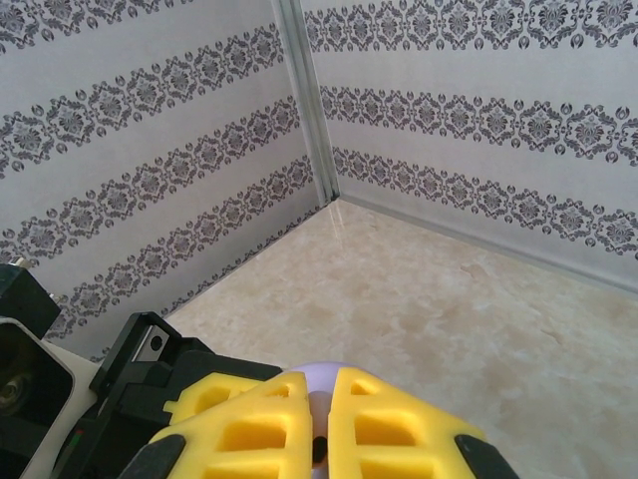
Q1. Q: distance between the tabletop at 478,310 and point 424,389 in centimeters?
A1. 15.1

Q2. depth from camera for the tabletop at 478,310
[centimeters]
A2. 55.8

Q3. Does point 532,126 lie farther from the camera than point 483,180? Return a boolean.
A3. false

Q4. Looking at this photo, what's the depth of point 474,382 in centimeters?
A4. 47.4

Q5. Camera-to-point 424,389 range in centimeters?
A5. 48.0

